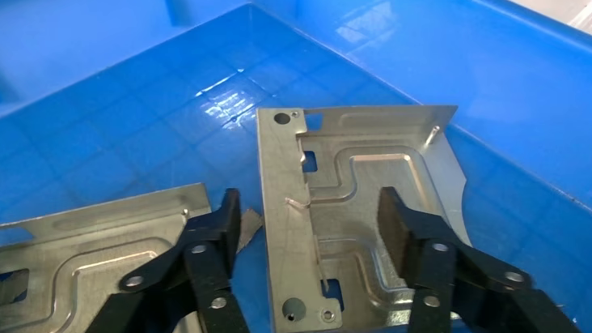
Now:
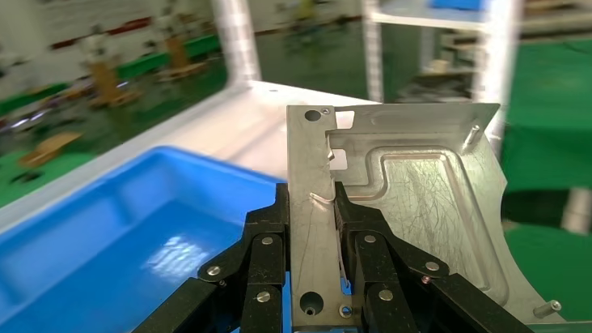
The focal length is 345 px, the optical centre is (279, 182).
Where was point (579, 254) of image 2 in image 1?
out of view
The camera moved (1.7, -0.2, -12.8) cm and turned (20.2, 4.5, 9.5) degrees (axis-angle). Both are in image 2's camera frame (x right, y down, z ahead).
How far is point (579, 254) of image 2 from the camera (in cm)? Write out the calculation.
In image 1: out of view, so can't triangulate
Depth ≈ 71.7 cm
